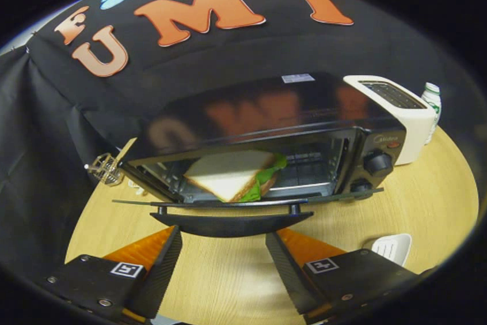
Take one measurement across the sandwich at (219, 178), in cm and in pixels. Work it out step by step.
Real size ~ 15.7 cm
Edge pixels: (188, 181), (277, 173)
Size in pixels = sqrt((277 - 188)**2 + (181 - 173)**2) = 89 px
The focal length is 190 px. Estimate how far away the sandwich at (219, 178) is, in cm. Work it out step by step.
Depth = focal length * real size / size in pixels = 190 * 15.7 / 89 = 33.5 cm
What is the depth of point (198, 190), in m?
0.360
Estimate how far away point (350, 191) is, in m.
0.207
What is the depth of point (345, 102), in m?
0.176
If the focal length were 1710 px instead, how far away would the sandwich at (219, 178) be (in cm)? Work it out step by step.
Depth = focal length * real size / size in pixels = 1710 * 15.7 / 89 = 301.7 cm
